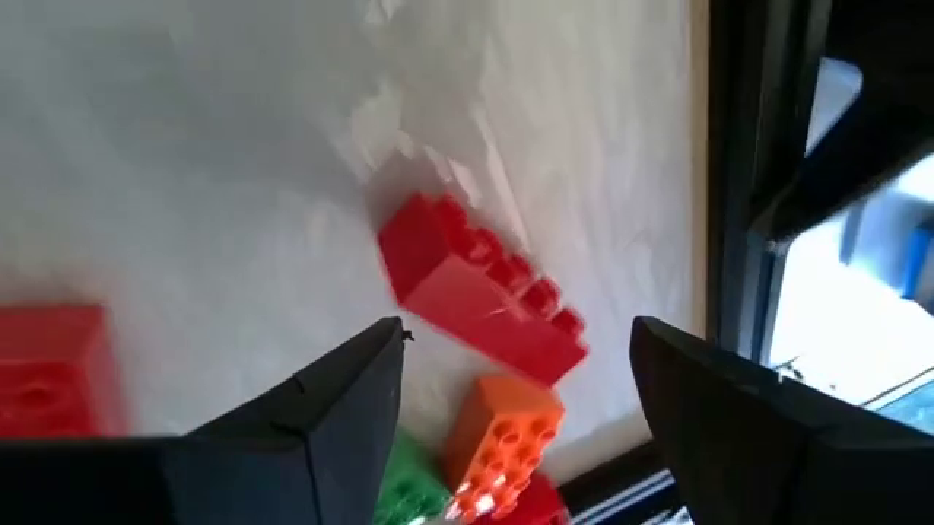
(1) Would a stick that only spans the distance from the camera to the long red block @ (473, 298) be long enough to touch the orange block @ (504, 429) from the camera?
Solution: No.
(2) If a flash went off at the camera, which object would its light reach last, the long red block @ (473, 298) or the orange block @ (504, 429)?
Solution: The orange block.
